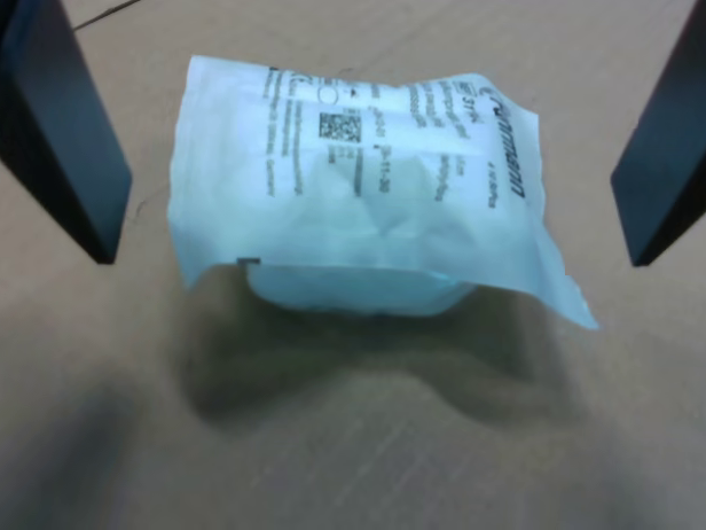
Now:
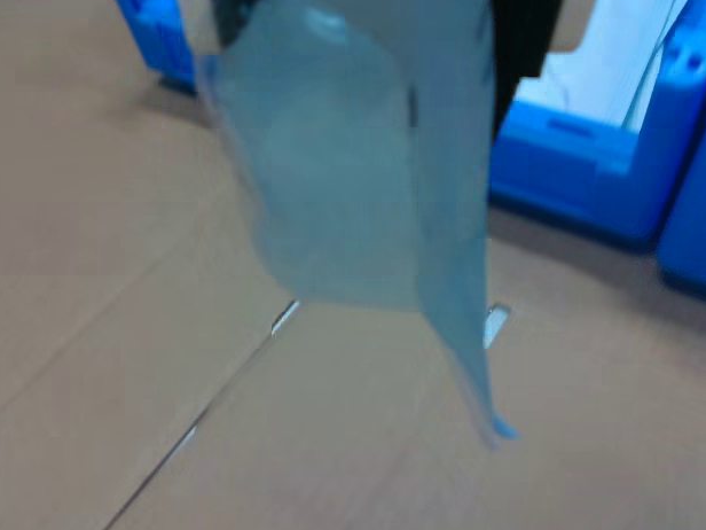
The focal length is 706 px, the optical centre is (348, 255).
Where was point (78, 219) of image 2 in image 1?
out of view
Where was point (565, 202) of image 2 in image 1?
out of view
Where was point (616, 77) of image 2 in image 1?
out of view
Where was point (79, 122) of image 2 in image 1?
out of view
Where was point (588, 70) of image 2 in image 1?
out of view
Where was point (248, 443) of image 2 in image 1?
[242, 18]
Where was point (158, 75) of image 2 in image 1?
out of view
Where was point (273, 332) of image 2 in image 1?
out of view
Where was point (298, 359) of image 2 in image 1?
out of view
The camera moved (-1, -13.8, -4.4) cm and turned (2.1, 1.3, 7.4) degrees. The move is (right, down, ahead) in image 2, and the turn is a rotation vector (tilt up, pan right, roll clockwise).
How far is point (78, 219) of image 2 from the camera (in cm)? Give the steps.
In image 1: out of view, so can't triangulate
Depth by eye ≈ 37.0 cm
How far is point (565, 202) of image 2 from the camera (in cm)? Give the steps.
In image 1: out of view, so can't triangulate
Depth by eye ≈ 33.4 cm
